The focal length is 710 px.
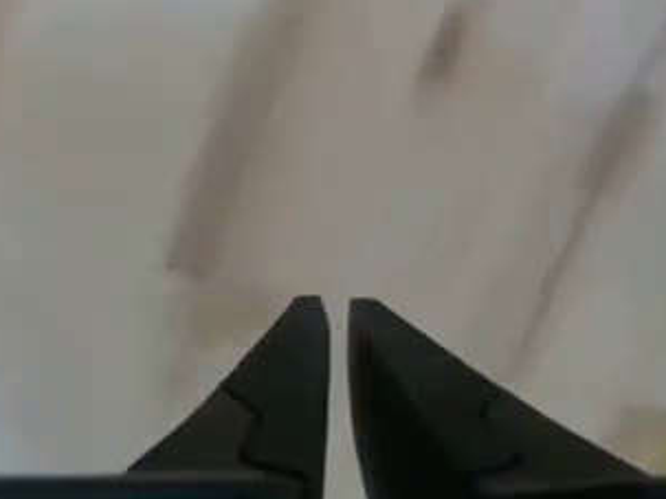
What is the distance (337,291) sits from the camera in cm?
18.2

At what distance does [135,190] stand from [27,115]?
2.7 cm

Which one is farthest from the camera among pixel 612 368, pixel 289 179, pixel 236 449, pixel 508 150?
pixel 612 368

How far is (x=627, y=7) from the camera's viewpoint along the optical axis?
19.0cm

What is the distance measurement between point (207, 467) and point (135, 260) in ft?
0.334

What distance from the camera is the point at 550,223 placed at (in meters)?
0.208

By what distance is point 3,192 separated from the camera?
13.6cm

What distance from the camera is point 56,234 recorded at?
144mm

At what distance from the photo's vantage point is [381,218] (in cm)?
18.0

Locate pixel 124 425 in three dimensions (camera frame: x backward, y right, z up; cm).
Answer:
(-16.9, -5.0, -4.2)

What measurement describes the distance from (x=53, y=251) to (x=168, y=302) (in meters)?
0.029

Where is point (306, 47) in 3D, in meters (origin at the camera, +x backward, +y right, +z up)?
(-0.153, -0.006, 0.044)

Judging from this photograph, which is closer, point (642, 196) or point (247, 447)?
point (247, 447)

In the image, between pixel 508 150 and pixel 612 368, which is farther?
pixel 612 368

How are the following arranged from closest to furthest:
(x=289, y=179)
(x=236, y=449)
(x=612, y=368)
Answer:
1. (x=236, y=449)
2. (x=289, y=179)
3. (x=612, y=368)

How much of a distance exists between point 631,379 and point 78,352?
0.187 m

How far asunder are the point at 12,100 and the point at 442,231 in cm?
11.1

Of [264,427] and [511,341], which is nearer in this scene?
[264,427]

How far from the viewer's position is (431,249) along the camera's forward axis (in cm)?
19.1

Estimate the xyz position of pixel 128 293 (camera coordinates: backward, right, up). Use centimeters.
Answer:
(-15.7, -4.6, -1.0)

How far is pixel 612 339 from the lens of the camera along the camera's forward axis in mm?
240

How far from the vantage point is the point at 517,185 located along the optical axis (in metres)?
0.196
